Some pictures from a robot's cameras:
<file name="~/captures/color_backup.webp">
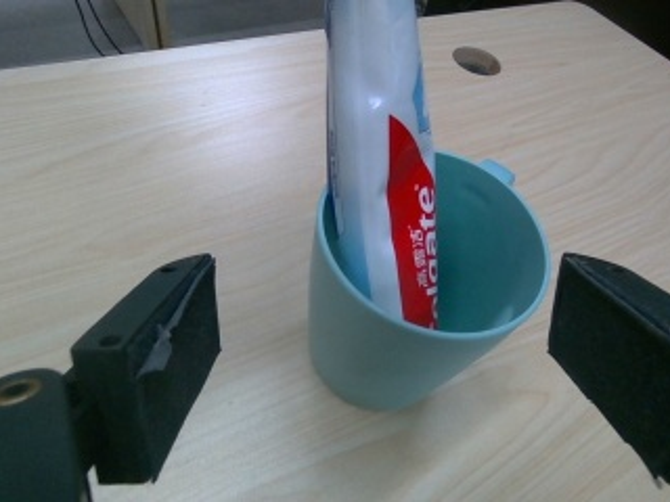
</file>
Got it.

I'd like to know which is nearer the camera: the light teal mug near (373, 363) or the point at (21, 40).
The light teal mug near (373, 363)
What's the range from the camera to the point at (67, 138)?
About 11.7 in
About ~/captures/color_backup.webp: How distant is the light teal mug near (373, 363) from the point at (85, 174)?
About 8.7 in
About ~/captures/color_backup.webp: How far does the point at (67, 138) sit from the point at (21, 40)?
About 53.6 in
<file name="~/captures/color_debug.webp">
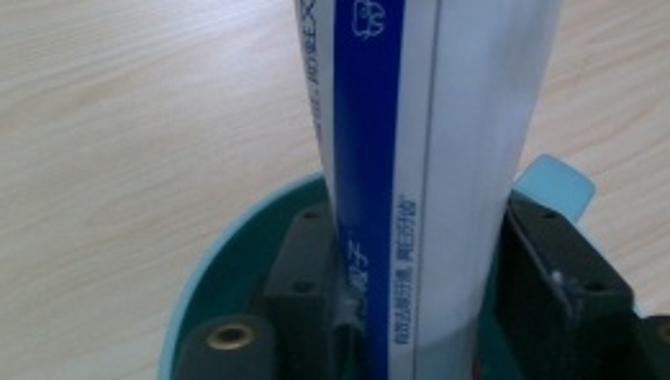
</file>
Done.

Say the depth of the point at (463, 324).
About 3.2 in
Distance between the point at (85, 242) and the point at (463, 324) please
About 6.8 in
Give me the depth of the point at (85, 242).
About 8.4 in
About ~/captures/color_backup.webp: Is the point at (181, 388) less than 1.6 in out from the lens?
No
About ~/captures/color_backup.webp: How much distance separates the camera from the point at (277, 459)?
About 8.1 in
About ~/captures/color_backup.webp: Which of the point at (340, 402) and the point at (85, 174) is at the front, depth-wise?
The point at (340, 402)
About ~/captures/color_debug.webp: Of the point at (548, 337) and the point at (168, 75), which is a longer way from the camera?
The point at (168, 75)
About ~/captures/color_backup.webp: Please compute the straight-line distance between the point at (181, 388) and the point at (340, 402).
About 6.1 in
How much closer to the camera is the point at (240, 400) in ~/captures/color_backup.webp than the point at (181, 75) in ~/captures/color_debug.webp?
1.8 in
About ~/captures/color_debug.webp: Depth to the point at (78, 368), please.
About 7.3 in
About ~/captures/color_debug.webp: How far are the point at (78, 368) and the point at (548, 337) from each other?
About 6.4 in
